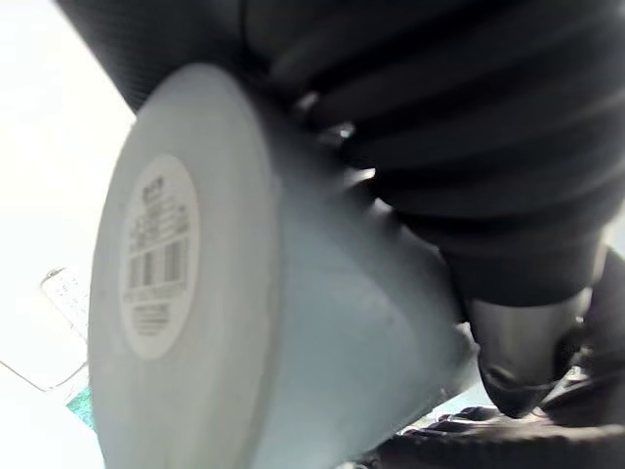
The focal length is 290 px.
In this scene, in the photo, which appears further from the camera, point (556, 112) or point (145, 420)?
point (145, 420)

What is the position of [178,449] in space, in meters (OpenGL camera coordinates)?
(-0.029, -0.043, -0.060)

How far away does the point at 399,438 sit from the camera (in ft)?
0.26

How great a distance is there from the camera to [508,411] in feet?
0.29

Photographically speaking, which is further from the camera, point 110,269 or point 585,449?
point 110,269

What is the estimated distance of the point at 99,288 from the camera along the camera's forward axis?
92 mm

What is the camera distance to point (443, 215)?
0.06 metres

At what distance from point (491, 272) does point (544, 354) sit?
0.03 meters

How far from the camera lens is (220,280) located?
5.7cm

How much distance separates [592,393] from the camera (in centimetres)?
7.7

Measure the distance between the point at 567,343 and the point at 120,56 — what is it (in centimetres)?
12.7

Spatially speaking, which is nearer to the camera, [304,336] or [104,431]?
[304,336]

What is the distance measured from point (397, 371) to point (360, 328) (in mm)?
18

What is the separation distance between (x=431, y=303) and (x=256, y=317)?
4.5cm

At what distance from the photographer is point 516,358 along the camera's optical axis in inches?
3.10

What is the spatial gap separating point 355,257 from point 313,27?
0.04 m

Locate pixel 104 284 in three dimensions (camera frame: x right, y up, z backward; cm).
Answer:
(-6.6, -1.3, -9.0)

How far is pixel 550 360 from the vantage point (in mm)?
77

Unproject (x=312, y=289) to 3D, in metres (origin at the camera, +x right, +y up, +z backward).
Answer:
(-0.002, -0.009, -0.055)

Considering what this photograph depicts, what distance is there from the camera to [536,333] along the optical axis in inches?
2.88
